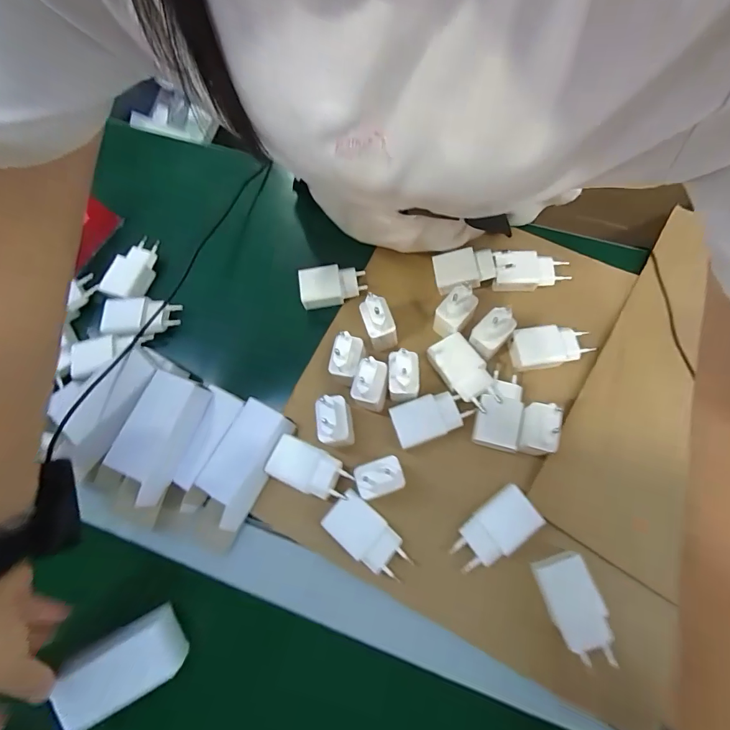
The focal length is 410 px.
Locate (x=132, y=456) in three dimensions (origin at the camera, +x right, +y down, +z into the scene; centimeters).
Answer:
(-19.6, 7.6, 36.6)

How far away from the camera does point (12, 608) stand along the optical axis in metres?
0.312

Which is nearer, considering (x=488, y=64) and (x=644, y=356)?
(x=488, y=64)

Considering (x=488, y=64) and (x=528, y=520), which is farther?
(x=528, y=520)

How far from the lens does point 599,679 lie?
32.3 cm

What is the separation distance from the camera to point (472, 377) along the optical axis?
38.4 centimetres

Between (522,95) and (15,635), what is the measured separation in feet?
1.500

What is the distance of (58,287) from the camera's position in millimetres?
281

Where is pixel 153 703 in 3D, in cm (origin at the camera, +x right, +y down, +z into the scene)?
(-17.9, 28.7, 38.3)

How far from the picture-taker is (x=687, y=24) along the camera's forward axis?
113 mm

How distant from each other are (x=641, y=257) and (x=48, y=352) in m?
0.554

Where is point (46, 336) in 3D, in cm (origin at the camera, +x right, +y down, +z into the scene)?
(-21.2, -2.1, 28.6)

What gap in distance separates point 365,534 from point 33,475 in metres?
0.244

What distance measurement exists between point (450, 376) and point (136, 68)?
1.033ft

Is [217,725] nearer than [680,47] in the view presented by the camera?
No

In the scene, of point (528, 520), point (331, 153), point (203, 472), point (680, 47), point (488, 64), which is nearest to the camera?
point (680, 47)

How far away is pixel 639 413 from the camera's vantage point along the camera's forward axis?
36.6cm

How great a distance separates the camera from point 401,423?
38.1 cm

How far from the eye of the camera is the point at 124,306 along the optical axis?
0.453 m

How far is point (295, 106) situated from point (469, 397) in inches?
10.98

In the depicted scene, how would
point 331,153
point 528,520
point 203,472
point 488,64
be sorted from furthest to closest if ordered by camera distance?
point 203,472 > point 528,520 > point 331,153 > point 488,64

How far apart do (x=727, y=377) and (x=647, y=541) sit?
20.9cm

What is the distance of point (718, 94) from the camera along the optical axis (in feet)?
0.391
